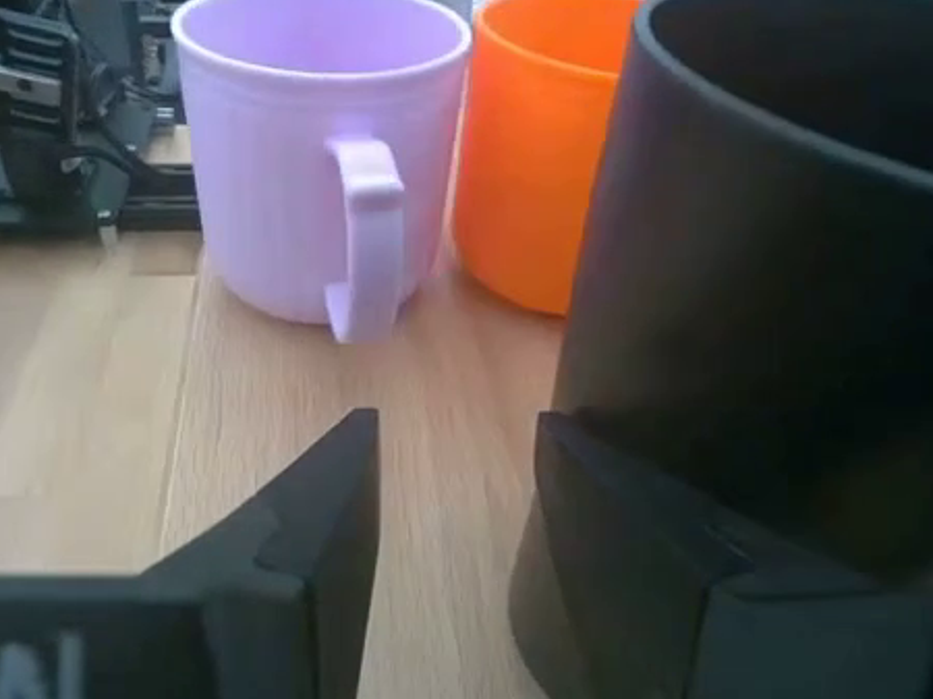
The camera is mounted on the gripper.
A person facing toward the camera: which side of the orange mug at x=548, y=34 is the lilac mug at x=318, y=59 on for them, right or left?
[A] right
[B] left
A
Which way should the wrist shift in the image, right or left, to go from hovering above the orange mug at x=548, y=34 to hovering above the lilac mug at x=318, y=59?
[A] right
[B] left
B
